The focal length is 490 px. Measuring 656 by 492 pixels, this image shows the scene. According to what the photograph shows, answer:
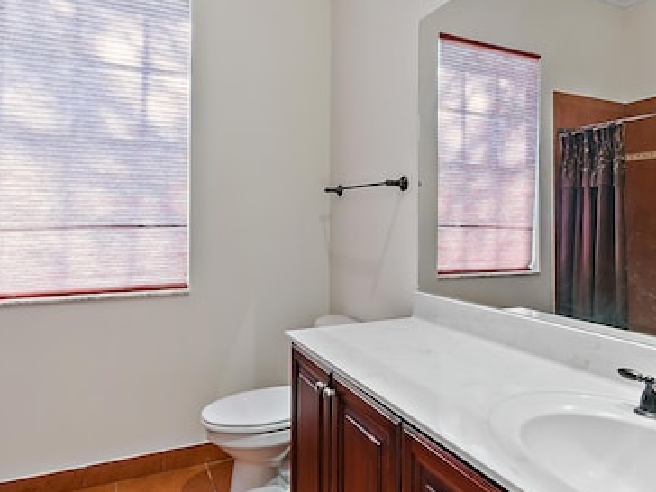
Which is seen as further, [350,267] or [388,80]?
[350,267]

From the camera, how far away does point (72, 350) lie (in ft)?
7.20

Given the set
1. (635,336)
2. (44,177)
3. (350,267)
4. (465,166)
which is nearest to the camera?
(635,336)

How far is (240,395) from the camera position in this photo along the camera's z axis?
2221mm

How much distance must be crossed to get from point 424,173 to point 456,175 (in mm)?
146

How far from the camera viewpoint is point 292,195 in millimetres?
2565

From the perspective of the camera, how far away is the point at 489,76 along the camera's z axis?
1609mm

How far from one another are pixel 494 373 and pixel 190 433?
5.52 ft

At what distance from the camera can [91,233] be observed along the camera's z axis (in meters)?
2.18

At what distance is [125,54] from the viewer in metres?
2.19

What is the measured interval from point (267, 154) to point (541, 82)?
142 cm

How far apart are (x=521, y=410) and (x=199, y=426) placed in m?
1.83

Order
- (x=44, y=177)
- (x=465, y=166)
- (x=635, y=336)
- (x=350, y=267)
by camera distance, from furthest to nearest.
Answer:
(x=350, y=267), (x=44, y=177), (x=465, y=166), (x=635, y=336)

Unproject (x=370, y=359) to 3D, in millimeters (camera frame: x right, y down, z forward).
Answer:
(119, 316, 1400)

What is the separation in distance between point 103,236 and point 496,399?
1798 millimetres

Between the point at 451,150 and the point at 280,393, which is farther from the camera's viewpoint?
the point at 280,393

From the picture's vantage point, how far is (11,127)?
2.02 metres

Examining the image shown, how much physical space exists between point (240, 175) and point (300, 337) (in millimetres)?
1090

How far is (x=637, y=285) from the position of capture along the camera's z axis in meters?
1.18

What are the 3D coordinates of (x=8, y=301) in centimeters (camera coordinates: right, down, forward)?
(-132, 23, 206)

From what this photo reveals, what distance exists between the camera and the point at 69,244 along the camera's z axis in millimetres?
2149

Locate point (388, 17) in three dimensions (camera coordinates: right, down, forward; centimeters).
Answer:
(26, -99, 209)

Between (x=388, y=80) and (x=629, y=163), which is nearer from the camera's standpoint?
(x=629, y=163)
